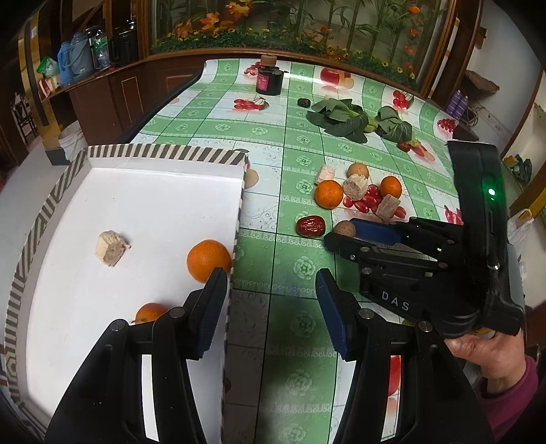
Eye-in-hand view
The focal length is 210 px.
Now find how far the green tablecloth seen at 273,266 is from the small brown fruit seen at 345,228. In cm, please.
Close to 7.5 cm.
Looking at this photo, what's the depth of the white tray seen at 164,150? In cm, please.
Around 20.1 cm.
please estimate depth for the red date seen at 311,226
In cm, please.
That's 19.0 cm.
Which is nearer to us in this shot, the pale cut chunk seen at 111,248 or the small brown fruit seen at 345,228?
Should be the pale cut chunk.
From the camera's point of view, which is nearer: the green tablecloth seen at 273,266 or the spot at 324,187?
The green tablecloth seen at 273,266 sits closer.
